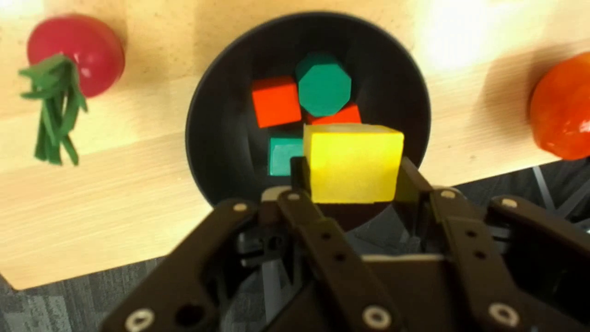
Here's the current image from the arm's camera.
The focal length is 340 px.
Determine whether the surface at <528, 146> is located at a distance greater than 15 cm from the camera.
yes
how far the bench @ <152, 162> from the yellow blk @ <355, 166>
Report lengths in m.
0.208 m
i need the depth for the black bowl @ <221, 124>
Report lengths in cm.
25.6 cm
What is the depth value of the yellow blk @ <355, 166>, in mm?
150 mm
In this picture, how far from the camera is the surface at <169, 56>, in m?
0.254 m
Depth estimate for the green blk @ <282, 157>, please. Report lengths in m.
0.268 m
